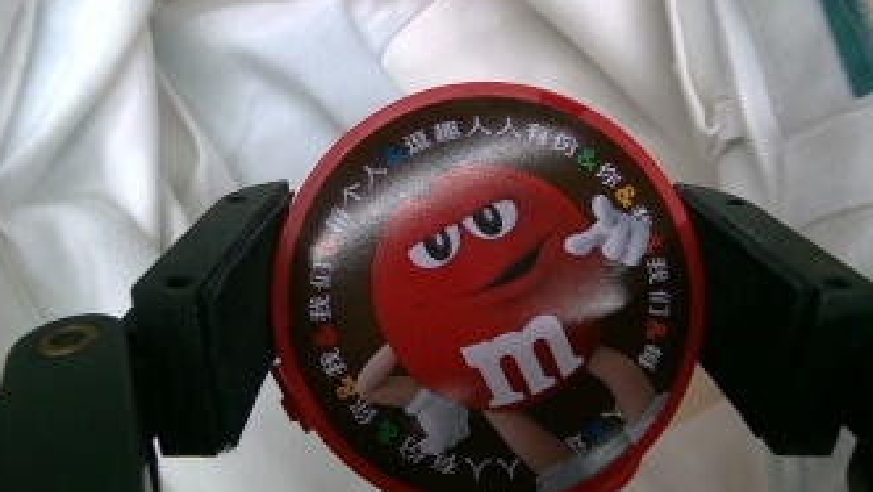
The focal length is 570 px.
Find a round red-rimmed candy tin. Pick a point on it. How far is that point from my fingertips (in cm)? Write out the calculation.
Where the fingertips would meet: at (492, 231), depth ≈ 11.2 cm
Round red-rimmed candy tin: at (490, 295), depth ≈ 8.1 cm
Ahead = object depth − fingertip depth = 8.1 − 11.2 = -3.1 cm
Right of the fingertips ≈ -0.3 cm
Down from the fingertips ≈ 0.9 cm
Total distance = √(ahead² + right² + down²) = √((-3.1)² + (-0.3)² + 0.9²) = 3.2 cm
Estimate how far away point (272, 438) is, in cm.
14.7
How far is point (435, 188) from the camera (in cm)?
8.3
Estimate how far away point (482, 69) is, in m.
0.218
